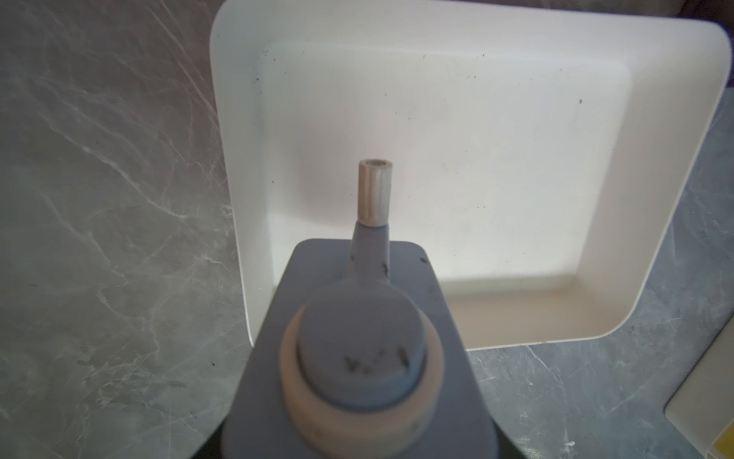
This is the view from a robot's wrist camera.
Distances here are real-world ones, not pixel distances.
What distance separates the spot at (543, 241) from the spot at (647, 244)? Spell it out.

Six centimetres

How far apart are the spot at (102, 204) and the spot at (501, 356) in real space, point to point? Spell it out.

Thirty-three centimetres

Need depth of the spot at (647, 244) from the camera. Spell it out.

Eighteen centimetres

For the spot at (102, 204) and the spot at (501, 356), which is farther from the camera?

The spot at (501, 356)

